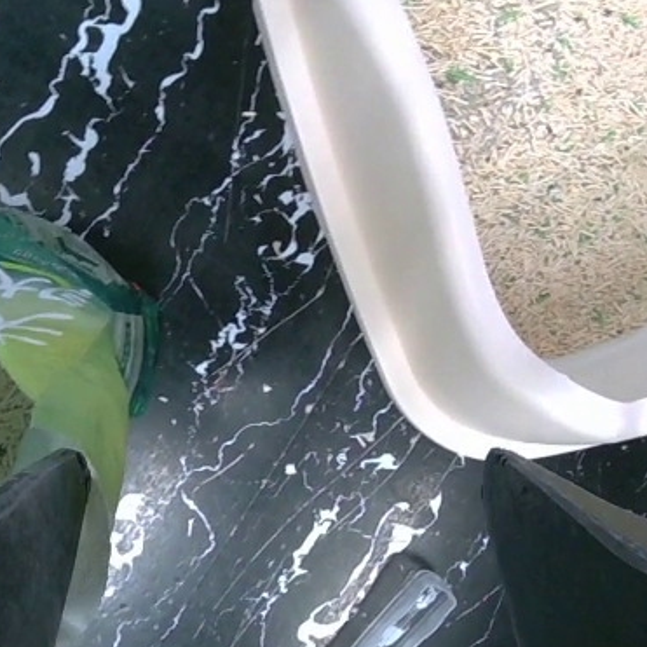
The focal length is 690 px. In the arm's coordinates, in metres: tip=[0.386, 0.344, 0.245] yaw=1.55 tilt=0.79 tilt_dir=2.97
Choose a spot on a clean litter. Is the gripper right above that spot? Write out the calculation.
Clean litter: pixel (567, 149)
Going straight down, the gripper lands at: (231, 378)
Error right in the image ≈ 0.186 m
Error up in the image ≈ 0.124 m
Image right, in the arm's axes = (cos(yaw), sin(yaw)) = (cos(1.55), sin(1.55)) = (0.021, 1.000)
Image up, in the arm's axes = (-sin(yaw), cos(yaw)) = (-1.000, 0.021)
Move = error right × image right + error up × image up = 0.186 × (0.021, 1.000) + 0.124 × (-1.000, 0.021) = (-0.120, 0.189) m
Goal = tip + move = (0.386, 0.344) + (-0.120, 0.189) = (0.266, 0.533) m
Length of the move = √((-0.120)² + 0.189²) = 0.224 m
Lined up (within 0.02 m)? 0.224 ≥ 0.02, so no
